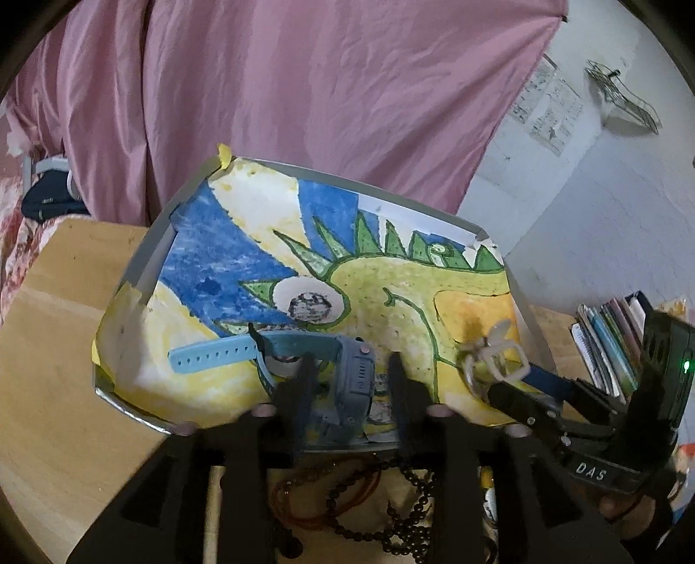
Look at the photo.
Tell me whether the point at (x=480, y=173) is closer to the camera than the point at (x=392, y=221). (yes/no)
no

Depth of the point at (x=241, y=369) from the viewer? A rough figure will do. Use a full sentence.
From where the picture was taken, the point at (x=241, y=369) is about 14 cm away.

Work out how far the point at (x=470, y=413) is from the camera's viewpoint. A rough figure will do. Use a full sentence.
The distance between the camera and the point at (x=470, y=413) comes out to 17 cm.

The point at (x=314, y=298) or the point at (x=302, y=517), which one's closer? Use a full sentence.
Measured from the camera, the closer of the point at (x=302, y=517) and the point at (x=314, y=298) is the point at (x=302, y=517).

